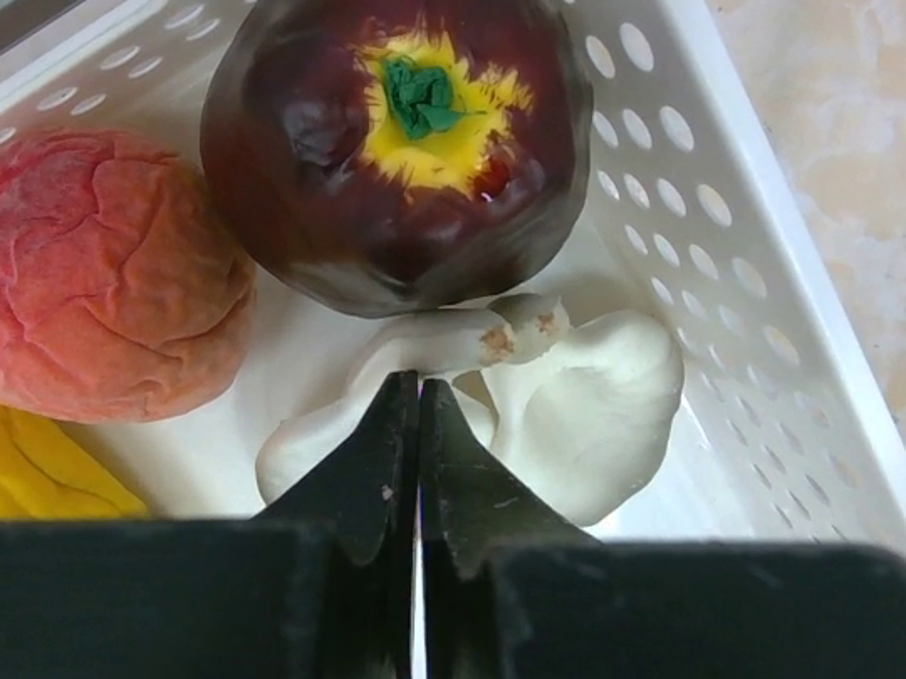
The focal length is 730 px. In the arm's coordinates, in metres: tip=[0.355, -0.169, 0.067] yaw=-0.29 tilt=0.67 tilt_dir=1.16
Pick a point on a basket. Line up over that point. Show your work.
Basket: pixel (56, 19)
Spot straight below the gripper: (398, 341)
Error right in the picture ≈ -0.056 m
Error up in the picture ≈ 0.068 m
Picture right, in the arm's axes = (cos(yaw), sin(yaw)) = (cos(-0.29), sin(-0.29)) = (0.958, -0.286)
Picture up, in the arm's axes = (-sin(yaw), cos(yaw)) = (0.286, 0.958)
Move = error right × picture right + error up × picture up = -0.056 × (0.958, -0.286) + 0.068 × (0.286, 0.958) = (-0.034, 0.081) m
Goal = tip + move = (0.355, -0.169) + (-0.034, 0.081) = (0.321, -0.088) m
Length of the move = √((-0.034)² + 0.081²) = 0.088 m
Already lined up (within 0.02 m)? 0.088 ≥ 0.02, so no
